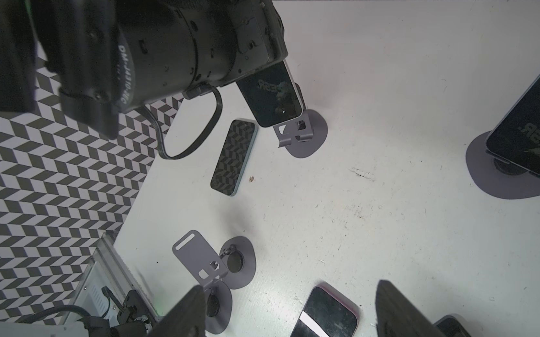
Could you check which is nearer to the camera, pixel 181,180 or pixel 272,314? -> pixel 272,314
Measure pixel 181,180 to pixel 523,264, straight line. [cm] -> about 58.2 centimetres
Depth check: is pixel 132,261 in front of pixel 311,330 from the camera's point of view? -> no
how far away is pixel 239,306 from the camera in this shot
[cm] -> about 36.7 centimetres
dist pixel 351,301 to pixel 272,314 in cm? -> about 12.7 centimetres
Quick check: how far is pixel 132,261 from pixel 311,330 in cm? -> about 46.4 centimetres
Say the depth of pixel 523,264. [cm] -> about 21.0 centimetres
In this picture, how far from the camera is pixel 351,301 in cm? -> about 28.5 centimetres
